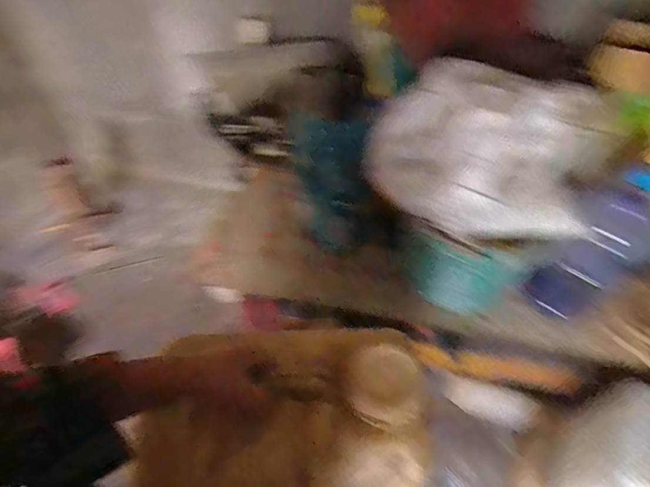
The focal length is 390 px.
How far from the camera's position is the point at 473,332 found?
40.35 inches

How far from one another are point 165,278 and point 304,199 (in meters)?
0.764

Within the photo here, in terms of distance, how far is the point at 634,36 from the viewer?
775mm

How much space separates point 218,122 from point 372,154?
553 mm

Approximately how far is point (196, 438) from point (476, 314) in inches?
30.93

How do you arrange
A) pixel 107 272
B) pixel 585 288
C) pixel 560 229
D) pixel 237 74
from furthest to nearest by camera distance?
pixel 107 272, pixel 237 74, pixel 585 288, pixel 560 229

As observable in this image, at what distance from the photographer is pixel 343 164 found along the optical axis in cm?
101.8

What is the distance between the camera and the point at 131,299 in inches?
60.10

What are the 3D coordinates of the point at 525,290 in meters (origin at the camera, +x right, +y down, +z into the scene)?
(0.487, 0.113, 0.954)

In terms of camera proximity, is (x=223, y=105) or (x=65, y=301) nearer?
(x=223, y=105)

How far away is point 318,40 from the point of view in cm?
125.4

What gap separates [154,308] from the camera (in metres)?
1.581

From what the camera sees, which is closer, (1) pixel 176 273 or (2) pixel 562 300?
(2) pixel 562 300

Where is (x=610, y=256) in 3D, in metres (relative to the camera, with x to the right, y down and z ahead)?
(0.640, 0.030, 0.882)

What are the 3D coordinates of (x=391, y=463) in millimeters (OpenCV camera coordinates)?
(69, 229, 409)

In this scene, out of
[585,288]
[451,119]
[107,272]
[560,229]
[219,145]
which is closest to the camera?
[451,119]

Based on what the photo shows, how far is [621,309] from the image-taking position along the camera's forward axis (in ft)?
2.901

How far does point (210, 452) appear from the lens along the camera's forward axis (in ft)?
1.432

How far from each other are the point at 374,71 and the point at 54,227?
139.7cm

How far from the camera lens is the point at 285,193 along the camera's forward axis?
3.693 feet

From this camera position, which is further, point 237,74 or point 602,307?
point 237,74

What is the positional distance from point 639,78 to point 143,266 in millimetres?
1602

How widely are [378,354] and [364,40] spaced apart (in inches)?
41.87
